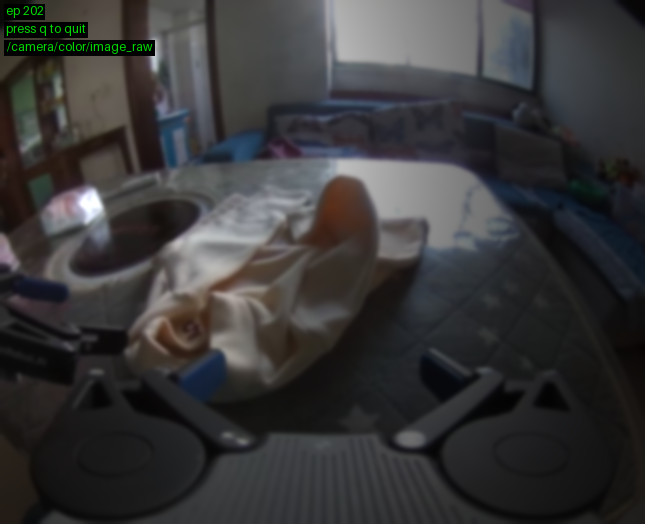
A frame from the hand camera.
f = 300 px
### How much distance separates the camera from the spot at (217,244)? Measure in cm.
30.5

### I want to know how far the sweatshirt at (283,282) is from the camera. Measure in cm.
22.3

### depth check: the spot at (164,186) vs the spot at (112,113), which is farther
spot at (112,113)

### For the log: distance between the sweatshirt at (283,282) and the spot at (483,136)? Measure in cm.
207.8

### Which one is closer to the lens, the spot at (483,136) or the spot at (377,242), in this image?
spot at (377,242)

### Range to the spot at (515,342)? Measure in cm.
20.7

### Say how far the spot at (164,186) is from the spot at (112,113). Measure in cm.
224.0

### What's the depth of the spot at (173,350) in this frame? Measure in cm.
18.5

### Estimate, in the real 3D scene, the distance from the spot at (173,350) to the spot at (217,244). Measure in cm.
14.8

